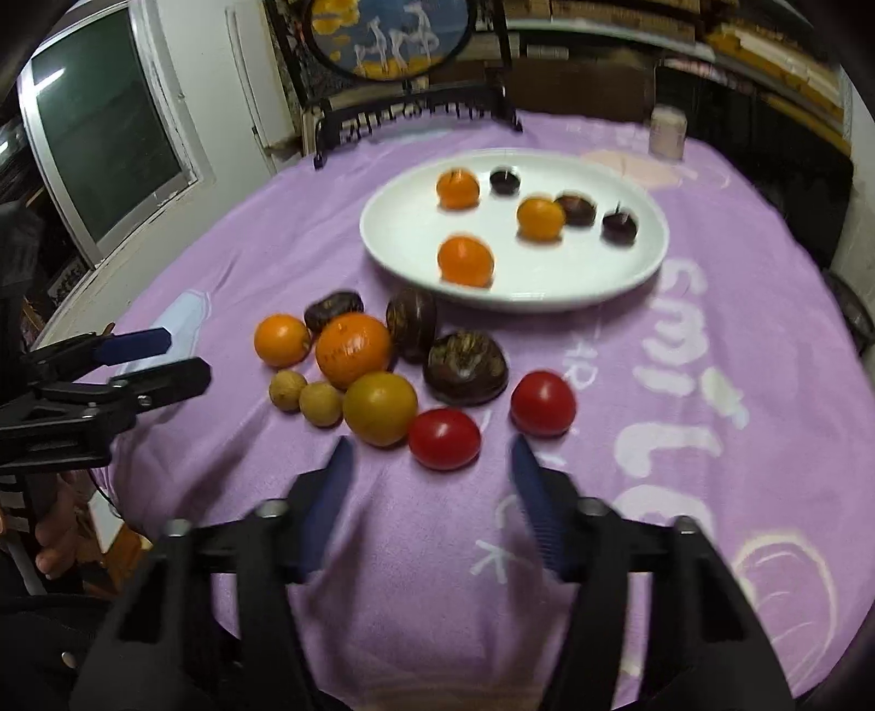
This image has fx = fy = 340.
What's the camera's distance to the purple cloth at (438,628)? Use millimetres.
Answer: 105 millimetres
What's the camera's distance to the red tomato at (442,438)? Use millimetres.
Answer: 144 millimetres
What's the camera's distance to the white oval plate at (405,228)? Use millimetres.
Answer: 289 millimetres
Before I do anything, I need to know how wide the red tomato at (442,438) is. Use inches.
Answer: 1.3 inches
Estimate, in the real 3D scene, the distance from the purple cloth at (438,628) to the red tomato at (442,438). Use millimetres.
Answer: 85 millimetres
